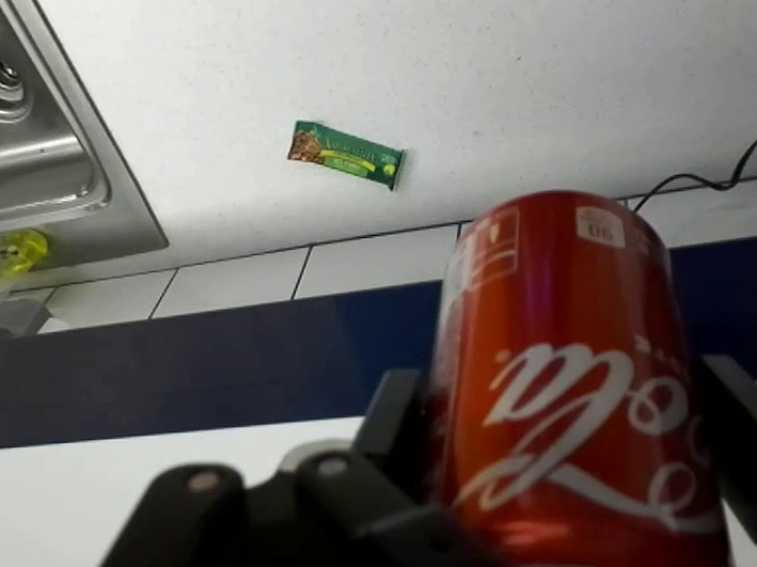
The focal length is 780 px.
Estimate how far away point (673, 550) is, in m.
0.120
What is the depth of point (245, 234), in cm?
103.4
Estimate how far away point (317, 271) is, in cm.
98.2
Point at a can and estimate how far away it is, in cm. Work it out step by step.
Pixel: (574, 369)
Edge pixels: (430, 394), (692, 377)
Size in pixels = √((692 - 430)² + (394 - 377)²) = 263 px
True size ≈ 5.1 cm
Distance from the camera = focal length · true size / size in pixels = 780 · 5.1 / 263 = 15.1 cm
